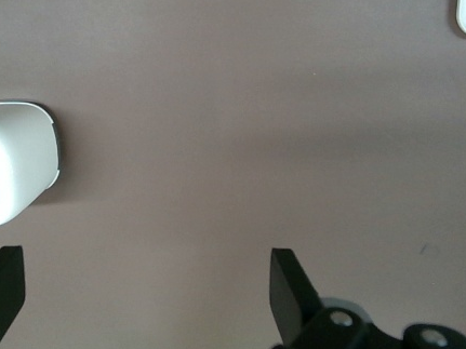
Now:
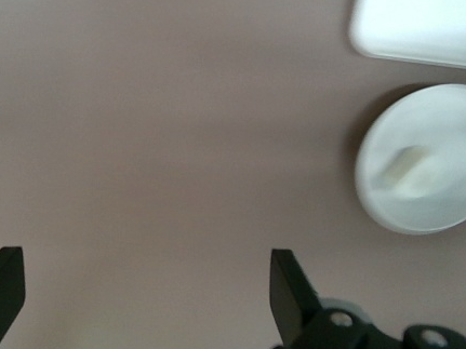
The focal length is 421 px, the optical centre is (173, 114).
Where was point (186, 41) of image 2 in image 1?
[309, 49]
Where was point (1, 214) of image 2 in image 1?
[163, 215]
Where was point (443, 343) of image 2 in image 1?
on the gripper
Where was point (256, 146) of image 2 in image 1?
[381, 134]
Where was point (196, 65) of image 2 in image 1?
[320, 68]
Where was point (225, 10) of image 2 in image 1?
[341, 18]
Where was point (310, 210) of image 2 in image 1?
[440, 189]
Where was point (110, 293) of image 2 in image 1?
[261, 281]
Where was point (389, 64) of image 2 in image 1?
out of view
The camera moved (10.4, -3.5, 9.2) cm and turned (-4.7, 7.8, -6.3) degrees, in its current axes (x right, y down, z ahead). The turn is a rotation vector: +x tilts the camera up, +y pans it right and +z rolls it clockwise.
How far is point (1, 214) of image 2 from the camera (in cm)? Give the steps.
Match in image 1: (163, 215)
Lens distortion: small
Corrected for the turn = (163, 215) rotated by (4.7, -7.8, 6.3) degrees = (97, 175)
Shift in x = 97 − 1 = 96 px
Pixels from centre = 97 − 173 = -76 px
Depth = (focal length × move right − pixels from centre × move ahead) ÷ shift = (421 × 10.4 − (-76) × 9.2) ÷ 96 = (4378.4 − (-699.2)) ÷ 96 = 5077.6 ÷ 96 = 52.9 cm
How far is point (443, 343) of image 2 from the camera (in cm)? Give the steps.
Match in image 1: it moves with the camera, so can't triangulate
Estimated depth ≈ 9.2 cm
